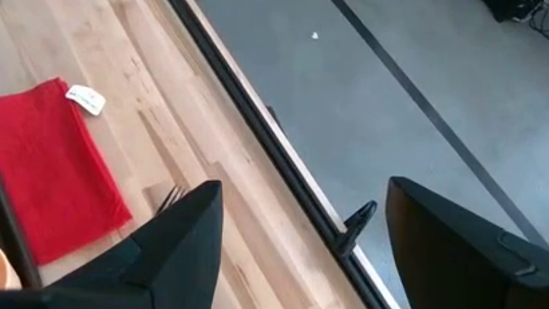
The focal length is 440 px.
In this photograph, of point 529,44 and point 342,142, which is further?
point 529,44

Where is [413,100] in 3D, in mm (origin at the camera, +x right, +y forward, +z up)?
(655, 2069, 256)

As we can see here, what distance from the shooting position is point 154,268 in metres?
0.063

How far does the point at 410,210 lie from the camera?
90 mm

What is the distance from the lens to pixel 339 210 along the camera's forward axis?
5.440ft

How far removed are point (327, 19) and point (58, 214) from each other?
6.244 ft

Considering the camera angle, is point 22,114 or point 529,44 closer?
point 22,114

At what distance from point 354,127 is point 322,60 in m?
0.372

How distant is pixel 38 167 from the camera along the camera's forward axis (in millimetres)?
533

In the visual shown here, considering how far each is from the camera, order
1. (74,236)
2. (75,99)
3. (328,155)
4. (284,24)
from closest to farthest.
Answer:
(74,236) < (75,99) < (328,155) < (284,24)

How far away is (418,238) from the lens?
88 millimetres

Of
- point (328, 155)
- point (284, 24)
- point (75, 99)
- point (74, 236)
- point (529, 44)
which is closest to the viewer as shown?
point (74, 236)

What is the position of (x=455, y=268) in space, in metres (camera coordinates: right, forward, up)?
(0.030, 0.076, -0.019)

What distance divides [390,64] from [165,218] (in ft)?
7.220

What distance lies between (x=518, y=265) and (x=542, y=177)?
2344 millimetres

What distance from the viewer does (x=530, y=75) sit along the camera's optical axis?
2448mm

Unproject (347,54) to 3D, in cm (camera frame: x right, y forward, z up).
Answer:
(35.3, 209.7, 49.0)

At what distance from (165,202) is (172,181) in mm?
33

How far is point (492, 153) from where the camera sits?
2.050 meters

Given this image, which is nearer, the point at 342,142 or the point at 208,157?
the point at 208,157

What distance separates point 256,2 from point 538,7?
1.817 metres

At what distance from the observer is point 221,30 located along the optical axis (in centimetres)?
193.4

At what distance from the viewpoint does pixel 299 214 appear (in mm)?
615
